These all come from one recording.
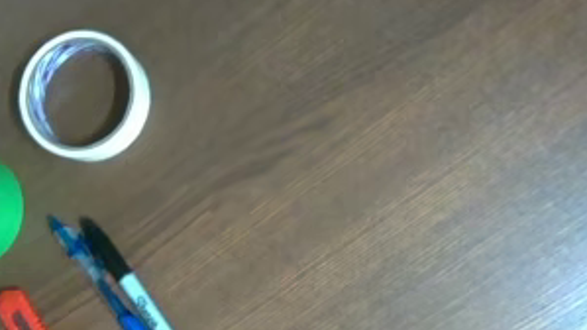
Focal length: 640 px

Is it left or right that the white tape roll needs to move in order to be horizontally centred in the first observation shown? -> Right.
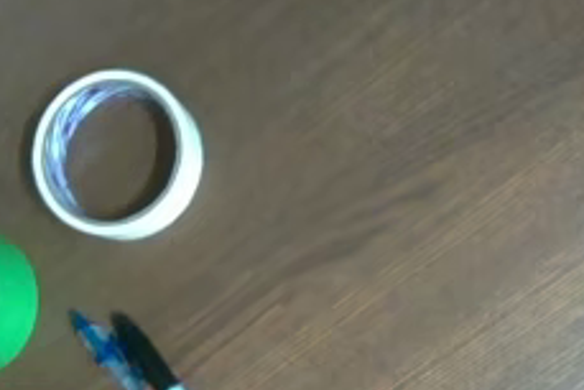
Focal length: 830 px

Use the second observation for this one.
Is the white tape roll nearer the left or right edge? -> Left.
